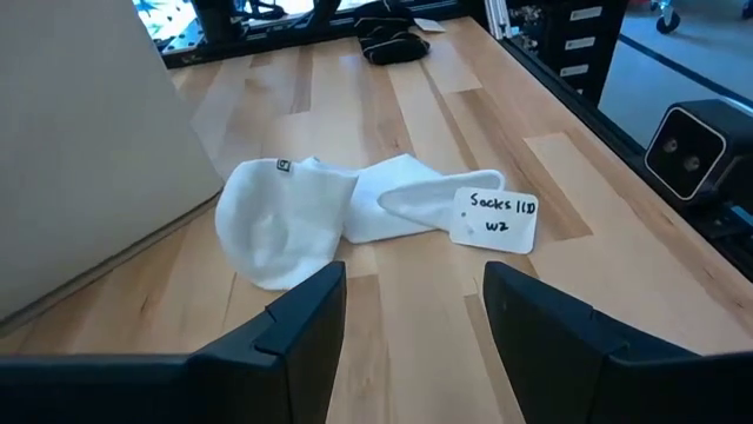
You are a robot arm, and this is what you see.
- viewer distance to the handwritten tag (cm): 22.3
- estimated depth of the white sock (cm): 22.4
- width (the handwritten tag) (cm): 4.9
- distance between the handwritten tag at pixel column 497, row 220 and the white sock at pixel column 294, row 224 (cm): 11.9
